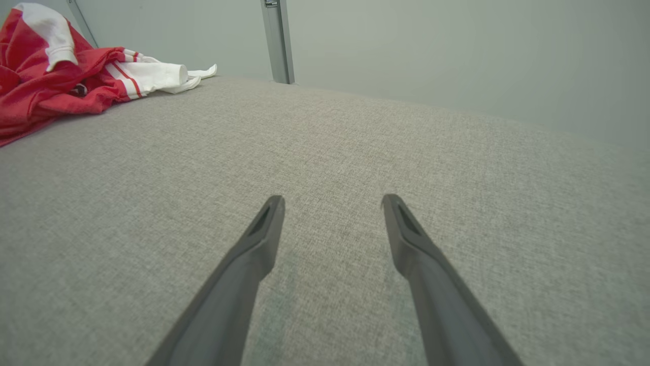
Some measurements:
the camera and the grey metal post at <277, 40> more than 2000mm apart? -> No.
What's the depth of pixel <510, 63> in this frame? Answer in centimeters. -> Approximately 45.5cm.
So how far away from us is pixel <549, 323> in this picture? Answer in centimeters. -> Approximately 9.3cm.
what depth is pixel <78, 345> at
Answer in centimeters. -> Approximately 9.4cm.
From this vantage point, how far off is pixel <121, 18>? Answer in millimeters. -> Approximately 820mm.
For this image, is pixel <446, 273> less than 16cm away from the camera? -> Yes.
